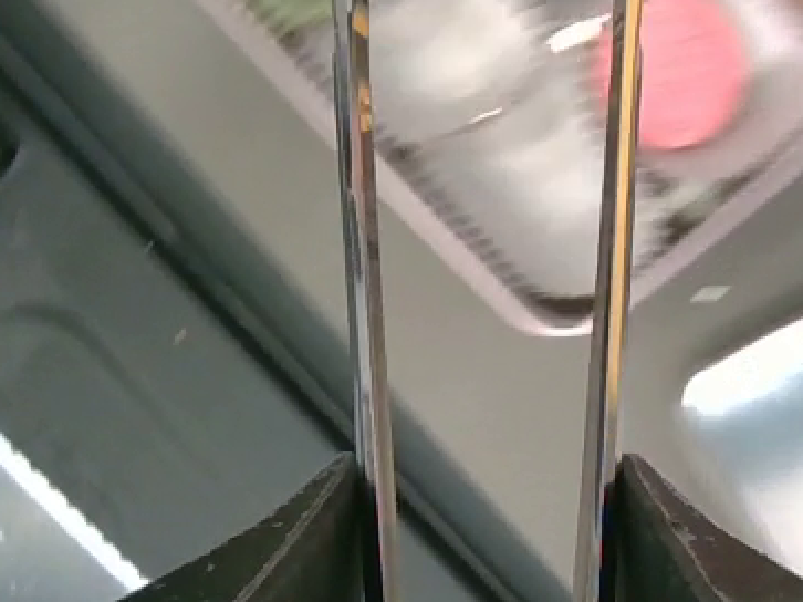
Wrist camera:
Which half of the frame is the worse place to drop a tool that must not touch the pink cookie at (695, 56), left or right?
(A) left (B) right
B
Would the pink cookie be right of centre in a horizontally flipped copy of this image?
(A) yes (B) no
B
